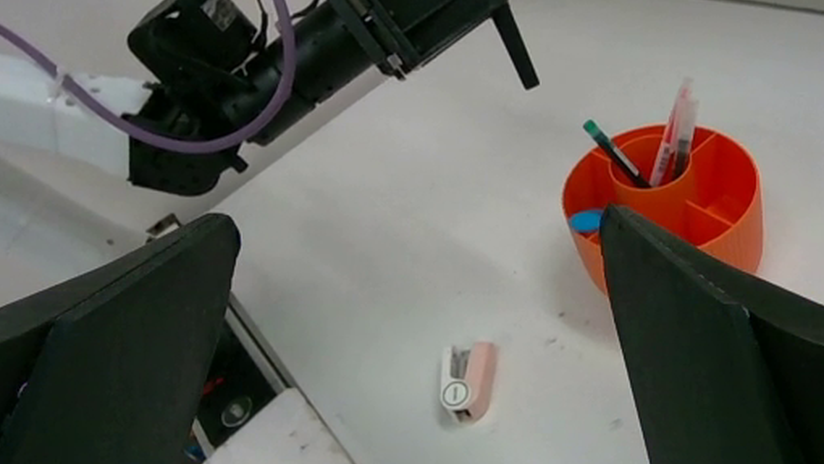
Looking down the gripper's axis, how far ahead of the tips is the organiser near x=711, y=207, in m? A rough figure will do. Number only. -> 0.20
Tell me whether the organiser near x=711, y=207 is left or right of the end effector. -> right
